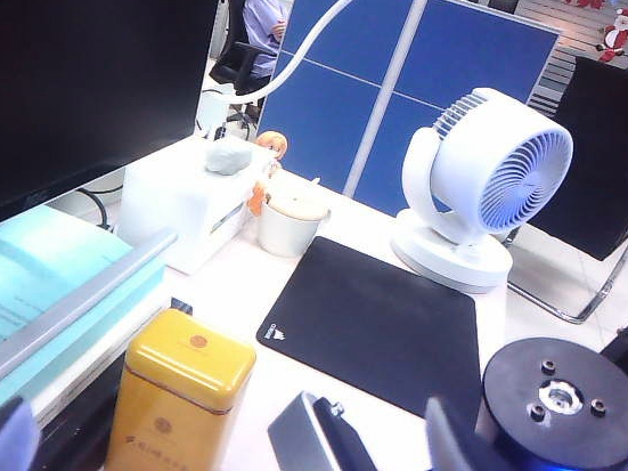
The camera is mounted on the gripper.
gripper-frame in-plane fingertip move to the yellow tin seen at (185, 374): left: 2.2 in; down: 7.7 in
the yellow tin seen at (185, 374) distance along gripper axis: 7.3 in
